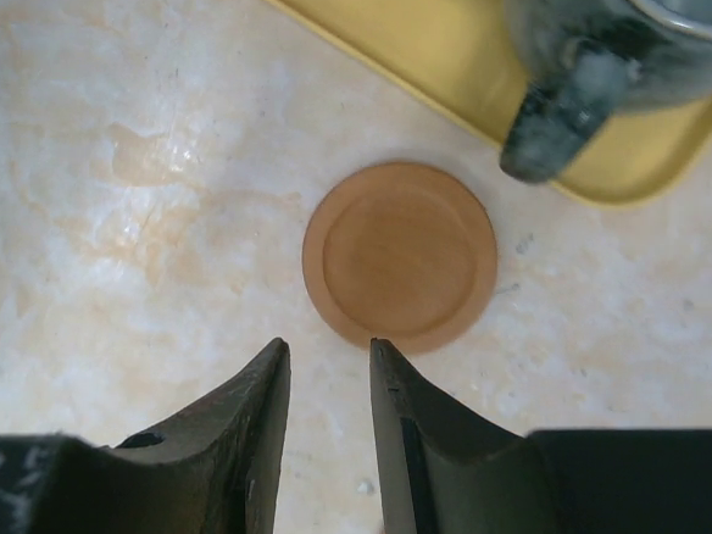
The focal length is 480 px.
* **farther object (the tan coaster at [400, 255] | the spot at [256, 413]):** tan coaster at [400, 255]
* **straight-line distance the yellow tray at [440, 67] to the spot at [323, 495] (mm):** 217
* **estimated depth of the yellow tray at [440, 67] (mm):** 214
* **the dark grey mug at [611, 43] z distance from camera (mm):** 140
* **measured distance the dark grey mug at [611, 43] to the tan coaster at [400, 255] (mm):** 115
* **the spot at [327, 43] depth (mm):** 218
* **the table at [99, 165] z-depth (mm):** 233
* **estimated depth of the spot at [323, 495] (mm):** 246
